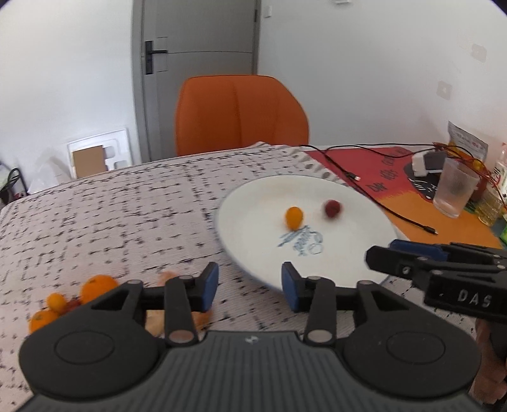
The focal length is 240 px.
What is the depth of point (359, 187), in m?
0.405
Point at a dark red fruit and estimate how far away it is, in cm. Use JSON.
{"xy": [331, 206], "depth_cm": 29.5}
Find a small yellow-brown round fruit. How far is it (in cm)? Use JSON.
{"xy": [60, 305], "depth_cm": 15.4}
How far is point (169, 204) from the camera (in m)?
0.321
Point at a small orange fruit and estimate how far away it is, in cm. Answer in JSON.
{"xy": [294, 213], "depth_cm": 28.2}
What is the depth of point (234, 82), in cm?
72.9
